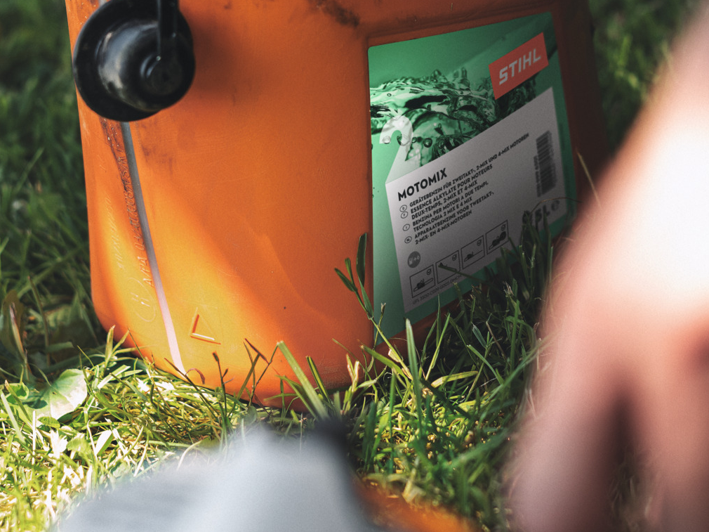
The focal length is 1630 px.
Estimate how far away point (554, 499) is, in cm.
40.2
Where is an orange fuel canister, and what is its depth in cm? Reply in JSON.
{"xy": [294, 19], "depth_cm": 63.4}
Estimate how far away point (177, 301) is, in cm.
66.9
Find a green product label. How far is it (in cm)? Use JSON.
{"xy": [462, 158], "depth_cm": 68.7}
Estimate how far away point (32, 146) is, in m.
0.894
